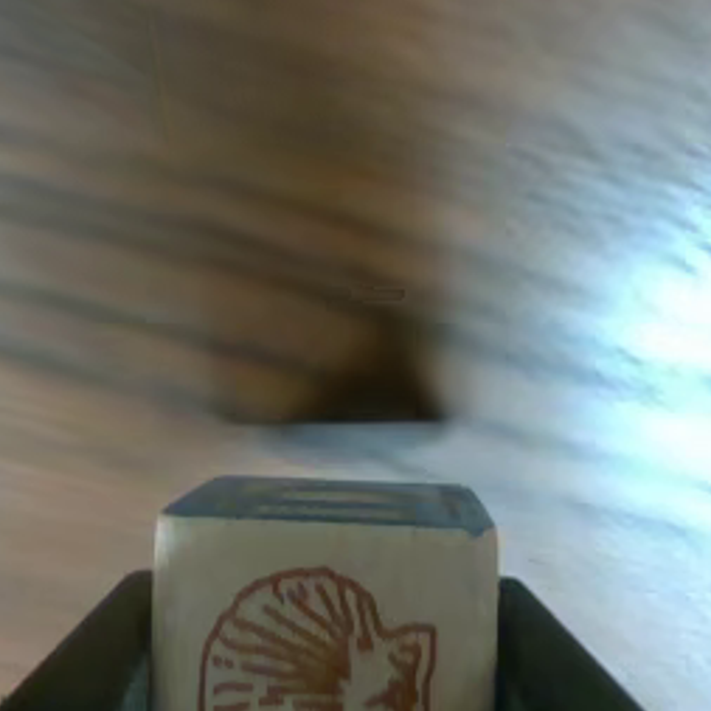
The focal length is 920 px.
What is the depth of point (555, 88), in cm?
7.9
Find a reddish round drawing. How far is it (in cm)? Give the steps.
Location: (316, 678)
Edges: (200, 681), (428, 681)
Apparent span = 428 − 200 = 228 px
True span ≈ 2.0 cm
Depth = focal length × true span / apparent span = 920 × 2.0 / 228 = 8.1 cm
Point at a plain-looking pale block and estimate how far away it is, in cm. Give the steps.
Location: (330, 580)
Edges: (153, 636), (496, 636)
Apparent span = 496 − 153 = 343 px
True span ≈ 3.0 cm
Depth = focal length × true span / apparent span = 920 × 3.0 / 343 = 8.0 cm
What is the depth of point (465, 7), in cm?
7.5
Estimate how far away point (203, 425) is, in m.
0.108
